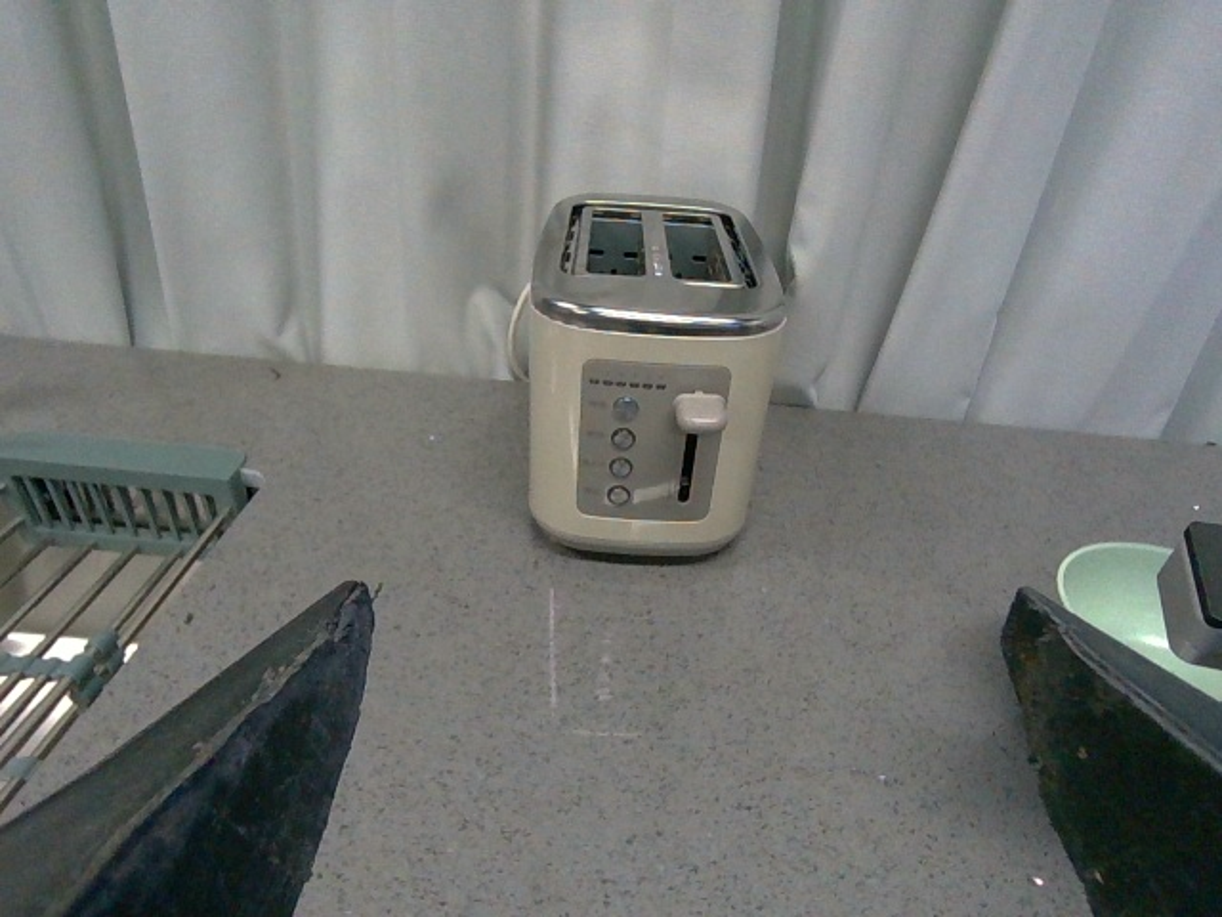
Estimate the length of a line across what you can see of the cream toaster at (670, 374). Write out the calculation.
Actual size ≈ 14.3 cm
Edge pixels: (529, 374), (772, 374)
Size in pixels = 772 - 529 = 243 px
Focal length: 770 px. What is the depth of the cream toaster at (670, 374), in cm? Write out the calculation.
Distance = focal length × actual size / size in pixels = 770 × 14.3 / 243 = 45.3 cm
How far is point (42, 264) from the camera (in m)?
0.71
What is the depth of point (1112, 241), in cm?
61.0
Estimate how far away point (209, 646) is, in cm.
44.0
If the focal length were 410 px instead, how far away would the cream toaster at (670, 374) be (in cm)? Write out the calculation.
Distance = focal length × actual size / size in pixels = 410 × 14.3 / 243 = 24.1 cm
